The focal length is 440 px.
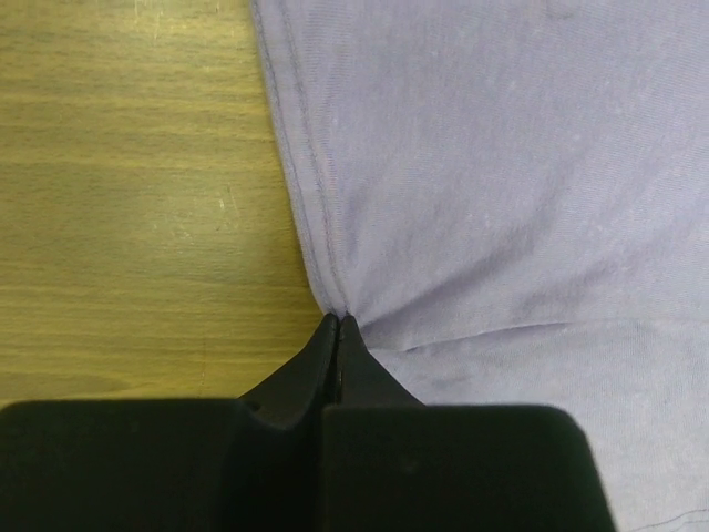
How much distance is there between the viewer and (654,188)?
0.450 feet

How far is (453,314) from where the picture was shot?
15.0 cm

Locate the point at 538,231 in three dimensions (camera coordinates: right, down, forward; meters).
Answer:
(0.059, -0.013, 0.140)

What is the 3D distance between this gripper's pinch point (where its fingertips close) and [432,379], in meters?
0.043

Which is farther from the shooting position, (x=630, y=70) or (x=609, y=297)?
(x=609, y=297)

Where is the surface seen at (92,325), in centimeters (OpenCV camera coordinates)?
(-9.1, 1.8, 14.7)

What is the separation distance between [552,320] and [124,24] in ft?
0.523

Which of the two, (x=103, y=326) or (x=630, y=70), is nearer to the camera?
(x=630, y=70)

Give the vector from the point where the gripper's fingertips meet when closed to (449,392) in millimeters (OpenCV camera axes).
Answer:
(41, 28, 16)

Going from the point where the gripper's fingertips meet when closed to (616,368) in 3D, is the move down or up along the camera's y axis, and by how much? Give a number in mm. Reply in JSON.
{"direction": "down", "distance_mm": 19}

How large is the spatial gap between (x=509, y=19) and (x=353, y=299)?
9.3 cm

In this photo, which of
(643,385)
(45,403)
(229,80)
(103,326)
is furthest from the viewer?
(643,385)

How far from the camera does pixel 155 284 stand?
142 mm

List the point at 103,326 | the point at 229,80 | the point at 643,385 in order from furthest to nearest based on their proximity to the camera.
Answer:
the point at 643,385 → the point at 103,326 → the point at 229,80

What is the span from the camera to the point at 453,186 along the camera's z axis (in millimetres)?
134

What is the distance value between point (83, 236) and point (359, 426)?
0.441 feet

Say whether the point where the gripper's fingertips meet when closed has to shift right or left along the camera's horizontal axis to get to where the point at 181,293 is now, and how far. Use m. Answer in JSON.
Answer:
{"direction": "left", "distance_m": 0.052}

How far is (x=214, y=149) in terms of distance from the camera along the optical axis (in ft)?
0.411

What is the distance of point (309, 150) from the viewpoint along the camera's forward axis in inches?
4.97

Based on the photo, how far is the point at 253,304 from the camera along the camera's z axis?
14.8 cm

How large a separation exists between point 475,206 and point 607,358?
8.4 centimetres

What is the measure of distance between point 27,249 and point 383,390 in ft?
0.405

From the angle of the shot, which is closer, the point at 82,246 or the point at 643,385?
the point at 82,246

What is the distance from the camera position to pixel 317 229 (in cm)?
13.5

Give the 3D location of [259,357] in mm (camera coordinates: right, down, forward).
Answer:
(-35, 31, 157)

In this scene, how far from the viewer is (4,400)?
0.158 m

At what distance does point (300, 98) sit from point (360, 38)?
0.022m
